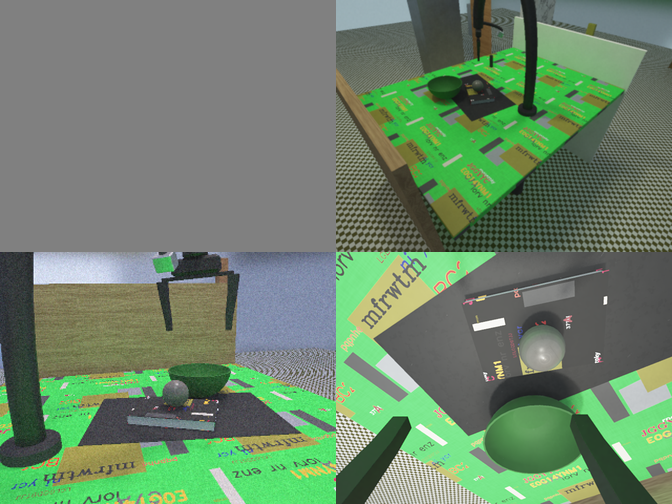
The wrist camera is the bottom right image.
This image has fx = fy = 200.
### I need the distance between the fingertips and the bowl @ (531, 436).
The gap is 282 mm.

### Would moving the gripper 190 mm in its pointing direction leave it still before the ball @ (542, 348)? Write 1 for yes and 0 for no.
0

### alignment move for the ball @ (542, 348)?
The move is 50 mm right and 8 mm up.

